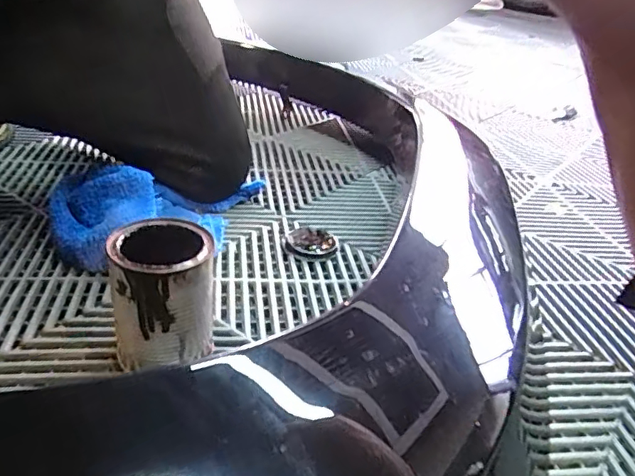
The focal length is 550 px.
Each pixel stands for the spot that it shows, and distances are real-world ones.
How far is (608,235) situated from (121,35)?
63.4 centimetres

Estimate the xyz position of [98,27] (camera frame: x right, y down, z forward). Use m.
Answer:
(-0.203, -0.195, 0.506)

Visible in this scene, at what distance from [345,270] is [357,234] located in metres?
0.07

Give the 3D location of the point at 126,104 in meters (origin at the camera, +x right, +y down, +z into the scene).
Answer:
(-0.187, -0.132, 0.536)

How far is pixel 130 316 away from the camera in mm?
387

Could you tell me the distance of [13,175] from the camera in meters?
0.69

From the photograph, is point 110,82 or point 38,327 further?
point 110,82

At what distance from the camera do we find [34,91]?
49.7 cm

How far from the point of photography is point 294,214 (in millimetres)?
682

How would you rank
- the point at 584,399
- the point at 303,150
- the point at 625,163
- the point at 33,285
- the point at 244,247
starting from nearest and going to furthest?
the point at 625,163 → the point at 584,399 → the point at 33,285 → the point at 244,247 → the point at 303,150

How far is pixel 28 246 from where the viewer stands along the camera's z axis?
0.56 m

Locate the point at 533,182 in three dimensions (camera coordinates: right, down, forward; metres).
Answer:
(0.344, -0.088, 0.878)

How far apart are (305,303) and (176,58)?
0.28 metres

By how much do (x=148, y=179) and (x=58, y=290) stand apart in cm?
13.4

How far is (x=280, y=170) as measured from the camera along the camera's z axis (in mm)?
794

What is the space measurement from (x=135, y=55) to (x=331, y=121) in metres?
0.54

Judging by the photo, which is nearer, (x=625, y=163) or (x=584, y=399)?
(x=625, y=163)

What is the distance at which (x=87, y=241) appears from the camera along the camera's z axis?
52.0 cm

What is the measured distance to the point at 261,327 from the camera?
1.591 ft

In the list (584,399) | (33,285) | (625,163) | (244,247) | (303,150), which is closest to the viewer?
(625,163)

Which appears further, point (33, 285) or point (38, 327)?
point (33, 285)

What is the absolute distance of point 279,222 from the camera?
0.66m

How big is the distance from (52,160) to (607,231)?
0.75 metres
